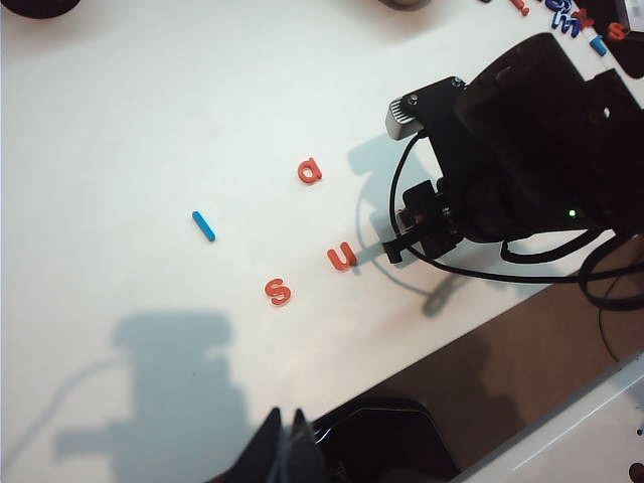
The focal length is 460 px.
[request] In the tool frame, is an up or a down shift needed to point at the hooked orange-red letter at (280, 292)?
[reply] down
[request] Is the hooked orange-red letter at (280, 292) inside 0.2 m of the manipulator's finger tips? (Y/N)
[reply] N
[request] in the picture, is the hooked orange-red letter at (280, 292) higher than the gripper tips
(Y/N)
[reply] Y
